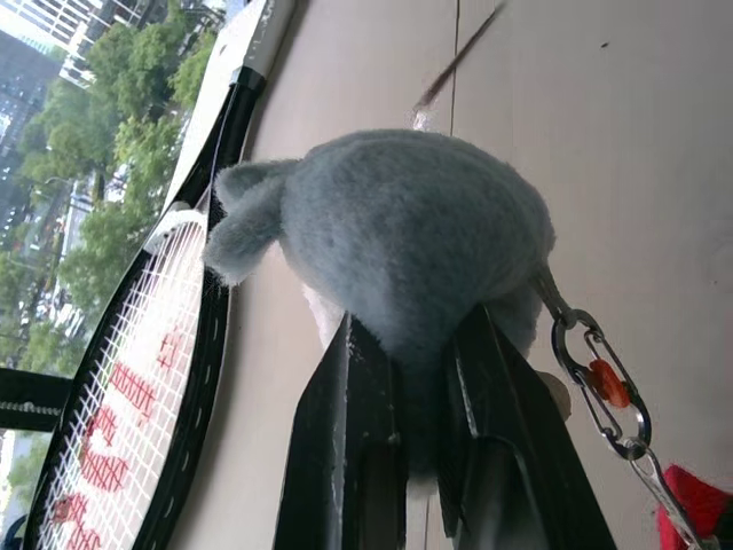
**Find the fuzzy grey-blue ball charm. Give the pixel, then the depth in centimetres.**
(412,224), 7 cm

